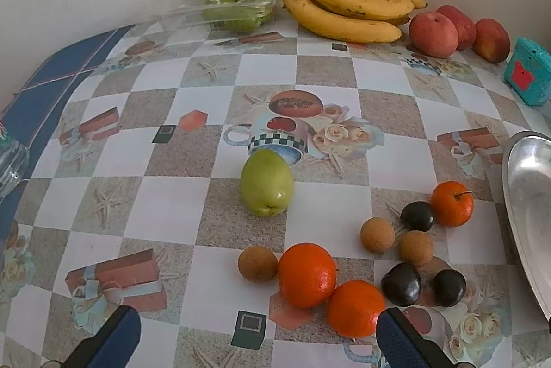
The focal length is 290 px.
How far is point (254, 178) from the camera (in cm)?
19.3
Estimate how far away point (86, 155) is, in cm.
27.2
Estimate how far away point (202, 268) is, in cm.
20.4
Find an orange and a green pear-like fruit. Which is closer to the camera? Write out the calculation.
Orange: at (306, 271), depth ≈ 16.0 cm
Green pear-like fruit: at (267, 183), depth ≈ 19.0 cm
Depths: 16.0 < 19.0
Closer to the camera: orange
